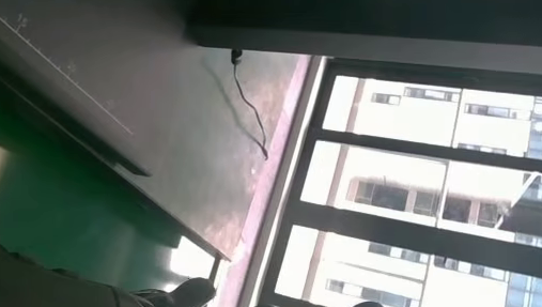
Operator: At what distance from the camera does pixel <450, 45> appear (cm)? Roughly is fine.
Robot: About 40 cm.
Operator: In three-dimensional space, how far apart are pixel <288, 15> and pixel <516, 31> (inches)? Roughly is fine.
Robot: The distance is about 8 in.
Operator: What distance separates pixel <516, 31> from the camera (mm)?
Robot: Somewhere near 383 mm.
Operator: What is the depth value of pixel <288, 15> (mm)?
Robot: Maybe 444 mm.
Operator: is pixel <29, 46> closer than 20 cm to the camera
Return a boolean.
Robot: False
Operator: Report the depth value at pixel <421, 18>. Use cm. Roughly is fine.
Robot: It's about 41 cm away.
